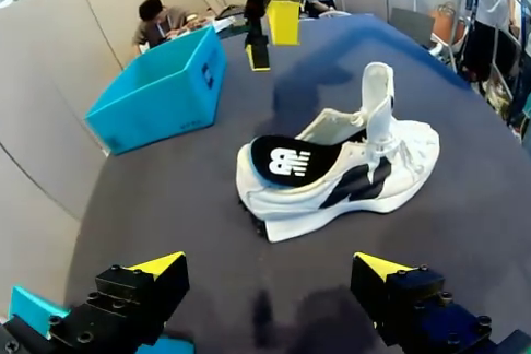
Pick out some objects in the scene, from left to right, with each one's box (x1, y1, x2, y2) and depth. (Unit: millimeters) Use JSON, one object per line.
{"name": "blue box", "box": [85, 26, 226, 154], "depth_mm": 396}
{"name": "white sneaker", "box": [236, 63, 439, 243], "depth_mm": 229}

